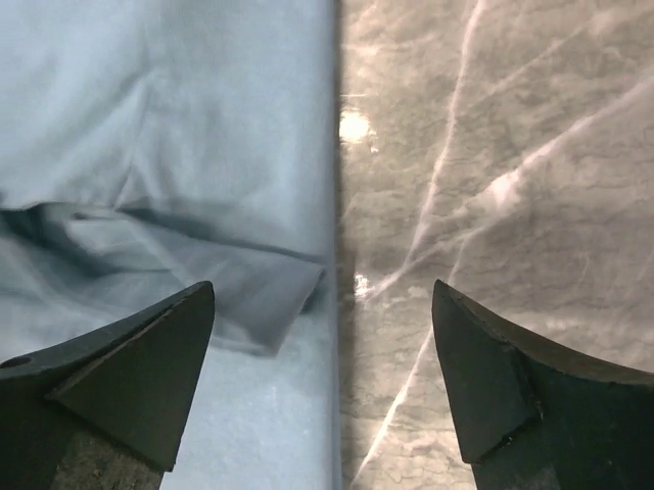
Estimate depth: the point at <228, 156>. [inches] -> about 7.1 in
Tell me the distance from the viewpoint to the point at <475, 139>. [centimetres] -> about 15.8 cm
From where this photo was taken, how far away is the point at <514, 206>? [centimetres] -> about 16.0 cm
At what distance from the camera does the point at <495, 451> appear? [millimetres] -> about 89 mm
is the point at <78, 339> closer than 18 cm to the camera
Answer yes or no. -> yes
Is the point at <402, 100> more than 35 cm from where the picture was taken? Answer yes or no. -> no
